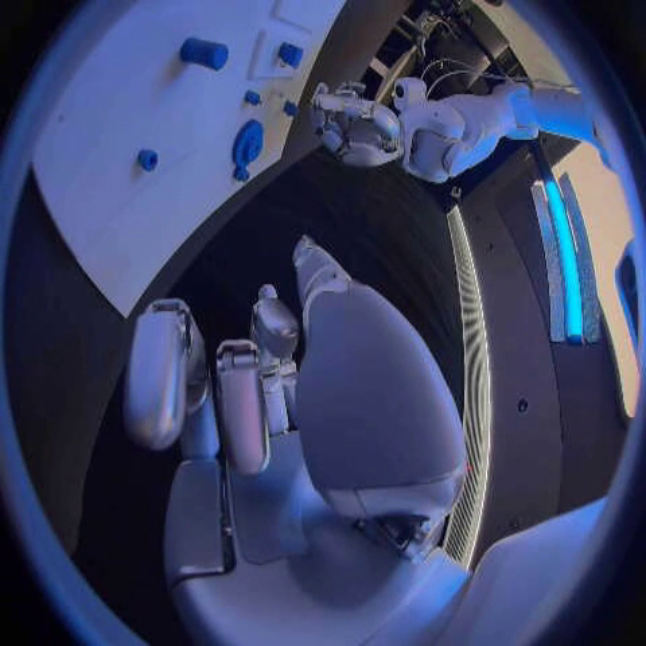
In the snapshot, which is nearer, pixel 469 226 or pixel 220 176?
pixel 220 176

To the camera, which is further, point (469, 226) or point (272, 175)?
point (469, 226)

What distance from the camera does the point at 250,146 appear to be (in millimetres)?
202

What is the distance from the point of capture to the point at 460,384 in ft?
3.70

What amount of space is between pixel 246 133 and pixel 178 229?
13.7cm

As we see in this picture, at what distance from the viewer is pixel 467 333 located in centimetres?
128.8

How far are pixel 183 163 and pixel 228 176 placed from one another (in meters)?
0.10

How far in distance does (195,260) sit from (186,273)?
28mm

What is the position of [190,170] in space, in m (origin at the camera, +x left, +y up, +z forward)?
(0.143, 0.138, 0.148)

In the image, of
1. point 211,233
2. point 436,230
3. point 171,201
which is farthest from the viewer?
point 436,230

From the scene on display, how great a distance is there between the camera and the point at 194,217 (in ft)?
0.68

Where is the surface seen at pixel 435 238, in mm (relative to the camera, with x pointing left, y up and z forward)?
(-1228, 700, 1590)

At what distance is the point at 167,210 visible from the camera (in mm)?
149

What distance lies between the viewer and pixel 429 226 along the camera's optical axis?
1616mm

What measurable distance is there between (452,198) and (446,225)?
571 mm

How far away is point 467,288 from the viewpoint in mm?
1468

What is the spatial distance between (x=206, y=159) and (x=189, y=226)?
81mm

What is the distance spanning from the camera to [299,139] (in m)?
0.38

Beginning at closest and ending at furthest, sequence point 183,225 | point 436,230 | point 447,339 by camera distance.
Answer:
point 183,225 → point 447,339 → point 436,230

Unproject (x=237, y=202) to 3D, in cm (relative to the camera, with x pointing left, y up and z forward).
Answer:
(16.5, 19.9, 32.5)

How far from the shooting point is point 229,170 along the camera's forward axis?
0.22m

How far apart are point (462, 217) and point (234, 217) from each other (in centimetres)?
293.3

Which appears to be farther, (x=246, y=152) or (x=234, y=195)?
(x=234, y=195)
